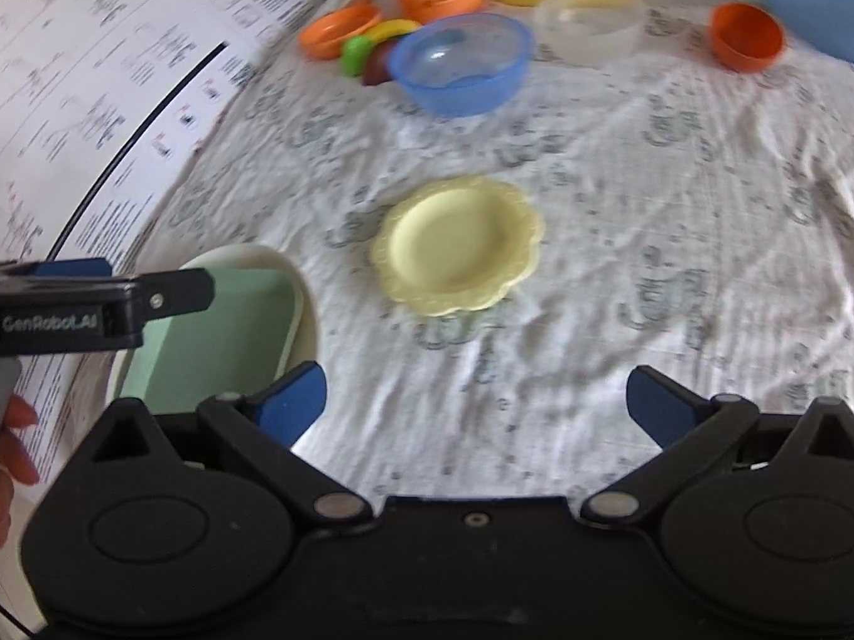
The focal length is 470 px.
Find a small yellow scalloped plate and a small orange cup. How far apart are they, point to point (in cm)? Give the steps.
Small yellow scalloped plate: pixel (458, 244), depth ≈ 27.2 cm
Small orange cup: pixel (746, 37), depth ≈ 31.1 cm
Gap across the image ≈ 29.6 cm
Depth gap = 31.1 - 27.2 = 3.9 cm
Distance = sqrt(gap across the image^2 + depth gap^2) = sqrt(29.6^2 + 3.9^2) = 29.9 cm
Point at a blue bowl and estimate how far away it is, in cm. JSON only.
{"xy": [461, 62], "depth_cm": 36.9}
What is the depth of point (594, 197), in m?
0.275
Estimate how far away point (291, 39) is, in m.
0.515
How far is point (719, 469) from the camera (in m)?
0.067
